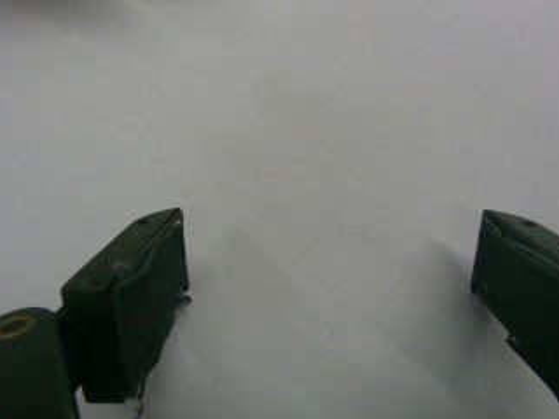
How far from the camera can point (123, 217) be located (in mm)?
114

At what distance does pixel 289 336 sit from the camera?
3.74 inches

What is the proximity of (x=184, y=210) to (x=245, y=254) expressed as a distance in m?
0.024

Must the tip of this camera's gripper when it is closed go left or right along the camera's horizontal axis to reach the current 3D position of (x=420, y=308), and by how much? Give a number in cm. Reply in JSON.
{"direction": "right", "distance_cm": 2.3}

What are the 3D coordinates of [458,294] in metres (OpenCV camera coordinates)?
(0.048, 0.023, 0.099)

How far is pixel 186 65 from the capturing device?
145 millimetres

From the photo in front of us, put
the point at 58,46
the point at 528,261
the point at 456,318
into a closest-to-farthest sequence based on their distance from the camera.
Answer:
the point at 528,261 → the point at 456,318 → the point at 58,46

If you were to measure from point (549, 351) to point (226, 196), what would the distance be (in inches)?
3.43

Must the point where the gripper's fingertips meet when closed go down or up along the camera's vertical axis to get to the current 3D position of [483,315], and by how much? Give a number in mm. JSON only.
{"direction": "down", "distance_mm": 19}

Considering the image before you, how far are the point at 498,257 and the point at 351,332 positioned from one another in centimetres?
3.9

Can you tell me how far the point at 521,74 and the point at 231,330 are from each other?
5.53 inches

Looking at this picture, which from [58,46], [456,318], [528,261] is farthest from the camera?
[58,46]

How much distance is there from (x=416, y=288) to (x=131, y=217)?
84 mm

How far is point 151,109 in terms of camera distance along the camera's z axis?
0.134 m

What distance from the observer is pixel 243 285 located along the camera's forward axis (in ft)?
0.334

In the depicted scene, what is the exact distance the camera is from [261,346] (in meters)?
0.094

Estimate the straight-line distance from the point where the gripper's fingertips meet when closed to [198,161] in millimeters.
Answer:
48

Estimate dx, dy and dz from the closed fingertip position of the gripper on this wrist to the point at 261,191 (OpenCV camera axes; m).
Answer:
(-0.020, -0.014, 0.005)

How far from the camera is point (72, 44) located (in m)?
0.152

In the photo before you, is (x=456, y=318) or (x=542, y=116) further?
(x=542, y=116)

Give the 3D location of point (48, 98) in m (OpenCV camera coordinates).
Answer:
(-0.082, -0.039, 0.138)

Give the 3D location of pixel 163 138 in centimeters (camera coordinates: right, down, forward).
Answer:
(-3.8, -2.4, 12.8)

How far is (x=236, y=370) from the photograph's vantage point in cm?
9.2

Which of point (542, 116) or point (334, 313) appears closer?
point (334, 313)

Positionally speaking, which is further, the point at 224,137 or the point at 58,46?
the point at 58,46

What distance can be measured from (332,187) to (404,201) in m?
0.022

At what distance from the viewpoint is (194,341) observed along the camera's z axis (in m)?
0.095
